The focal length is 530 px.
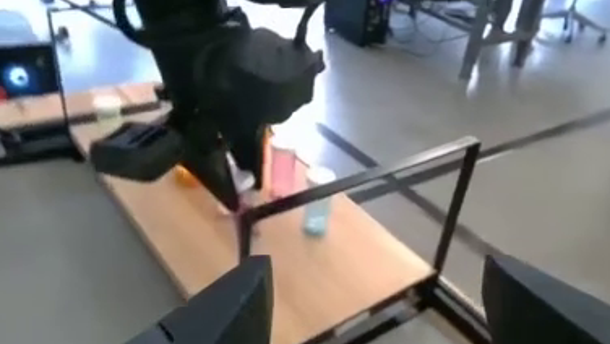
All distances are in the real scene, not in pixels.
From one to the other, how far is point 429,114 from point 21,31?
6.270 feet

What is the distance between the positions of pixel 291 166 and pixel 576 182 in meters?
2.221

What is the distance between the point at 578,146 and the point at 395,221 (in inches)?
50.17

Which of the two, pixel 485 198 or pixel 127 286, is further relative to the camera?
pixel 485 198

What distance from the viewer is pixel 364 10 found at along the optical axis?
11.466ft

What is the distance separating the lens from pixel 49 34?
2069mm

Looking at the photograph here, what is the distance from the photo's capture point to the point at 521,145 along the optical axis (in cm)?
262.3

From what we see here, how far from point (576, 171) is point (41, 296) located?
8.175 ft

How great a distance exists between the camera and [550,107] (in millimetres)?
3042

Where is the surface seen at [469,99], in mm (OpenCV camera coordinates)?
(966, -421, 3052)

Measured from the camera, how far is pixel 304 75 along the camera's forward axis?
0.331 metres

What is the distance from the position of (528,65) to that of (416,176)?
6.020 feet

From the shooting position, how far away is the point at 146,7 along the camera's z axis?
331mm

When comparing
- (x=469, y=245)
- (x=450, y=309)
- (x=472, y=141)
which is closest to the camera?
(x=472, y=141)

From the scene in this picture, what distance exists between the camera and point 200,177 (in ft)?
1.294

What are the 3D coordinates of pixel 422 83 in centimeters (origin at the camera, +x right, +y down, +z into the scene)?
(72.4, -53.9, 321.9)

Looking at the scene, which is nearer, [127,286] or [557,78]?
[127,286]

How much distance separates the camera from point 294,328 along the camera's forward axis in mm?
398

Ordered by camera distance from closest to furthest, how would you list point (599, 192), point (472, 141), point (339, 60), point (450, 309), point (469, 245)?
point (472, 141)
point (450, 309)
point (469, 245)
point (599, 192)
point (339, 60)

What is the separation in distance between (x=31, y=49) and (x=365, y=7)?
2133mm

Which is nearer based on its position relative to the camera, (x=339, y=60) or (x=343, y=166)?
(x=343, y=166)

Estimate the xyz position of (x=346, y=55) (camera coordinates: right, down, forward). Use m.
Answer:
(0.280, -0.760, 3.504)

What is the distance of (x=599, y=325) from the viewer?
6.9cm
